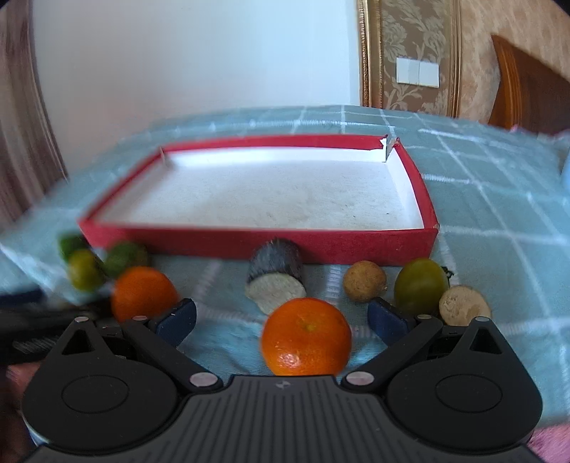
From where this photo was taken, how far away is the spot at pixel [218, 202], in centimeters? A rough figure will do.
27cm
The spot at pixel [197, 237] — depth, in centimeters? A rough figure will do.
18cm
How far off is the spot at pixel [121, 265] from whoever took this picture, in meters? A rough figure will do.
0.17m
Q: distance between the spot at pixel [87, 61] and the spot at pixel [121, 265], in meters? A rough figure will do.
1.01m
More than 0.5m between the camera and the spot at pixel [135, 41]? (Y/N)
Y
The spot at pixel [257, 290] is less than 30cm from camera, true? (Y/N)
Y
